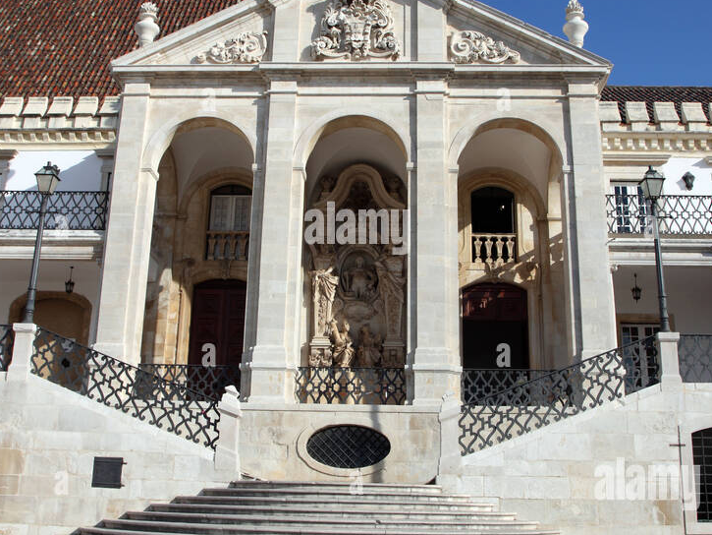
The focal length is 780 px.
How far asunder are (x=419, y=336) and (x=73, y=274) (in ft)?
32.9

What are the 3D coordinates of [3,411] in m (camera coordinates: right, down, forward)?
(-6.25, 2.55, 13.87)

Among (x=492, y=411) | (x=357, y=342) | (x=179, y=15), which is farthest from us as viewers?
(x=179, y=15)

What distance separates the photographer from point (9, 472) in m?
13.5

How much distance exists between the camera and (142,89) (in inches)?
733

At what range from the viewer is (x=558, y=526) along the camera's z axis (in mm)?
12722

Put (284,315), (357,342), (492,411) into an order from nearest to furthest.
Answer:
(492,411)
(284,315)
(357,342)

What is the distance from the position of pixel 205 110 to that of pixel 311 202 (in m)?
3.88

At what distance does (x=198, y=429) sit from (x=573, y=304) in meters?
8.16

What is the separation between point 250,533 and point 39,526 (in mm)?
4466

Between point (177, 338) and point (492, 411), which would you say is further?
point (177, 338)

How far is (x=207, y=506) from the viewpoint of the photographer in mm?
12074

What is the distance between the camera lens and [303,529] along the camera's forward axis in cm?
1102

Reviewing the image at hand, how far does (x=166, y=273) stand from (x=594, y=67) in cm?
1178

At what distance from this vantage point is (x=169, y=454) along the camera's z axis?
43.6ft

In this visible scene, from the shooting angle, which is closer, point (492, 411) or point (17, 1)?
point (492, 411)

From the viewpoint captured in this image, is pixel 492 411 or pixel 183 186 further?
pixel 183 186

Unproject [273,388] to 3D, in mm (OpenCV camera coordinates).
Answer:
(-1691, 2490, 16044)

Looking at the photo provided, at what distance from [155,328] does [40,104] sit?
751cm

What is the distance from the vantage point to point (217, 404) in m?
14.2

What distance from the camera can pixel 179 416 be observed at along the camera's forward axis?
14678 millimetres

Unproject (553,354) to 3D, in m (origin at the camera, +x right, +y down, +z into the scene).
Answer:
(4.83, 2.12, 19.10)

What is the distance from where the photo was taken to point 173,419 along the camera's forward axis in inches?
595
